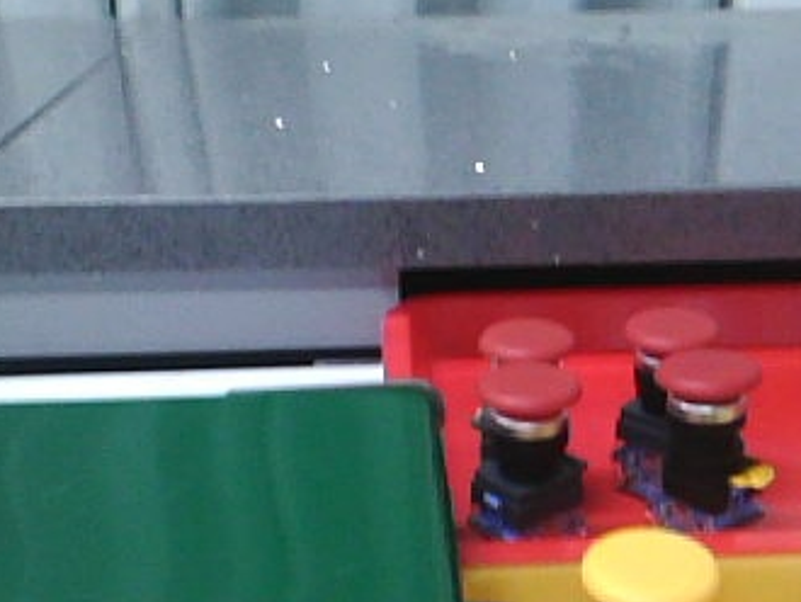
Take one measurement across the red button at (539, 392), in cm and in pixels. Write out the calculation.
Physical span ≈ 3.4 cm
Opposite edges: (482, 383), (575, 399)
Apparent span = √((575 − 482)² + (399 − 383)²) = 94 px
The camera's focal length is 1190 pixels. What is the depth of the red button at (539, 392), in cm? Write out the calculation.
Depth = focal length × physical span / apparent span = 1190 × 3.4 / 94 = 43.0 cm
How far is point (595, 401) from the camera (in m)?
0.581
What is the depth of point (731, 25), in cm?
106.6
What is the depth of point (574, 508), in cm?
44.4
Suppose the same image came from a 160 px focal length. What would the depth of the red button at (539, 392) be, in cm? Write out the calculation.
Depth = focal length × physical span / apparent span = 160 × 3.4 / 94 = 5.8 cm
